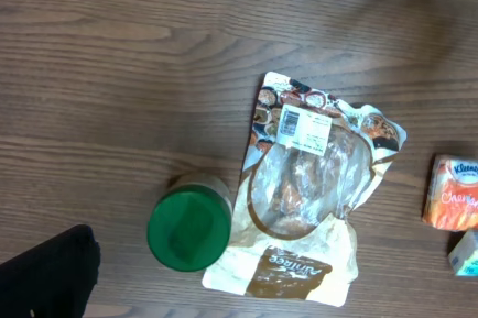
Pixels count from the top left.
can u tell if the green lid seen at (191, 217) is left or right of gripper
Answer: left
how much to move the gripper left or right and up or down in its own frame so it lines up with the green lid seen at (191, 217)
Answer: left 6.5 centimetres; down 12.0 centimetres
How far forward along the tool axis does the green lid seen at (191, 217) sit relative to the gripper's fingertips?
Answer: around 14.8 centimetres
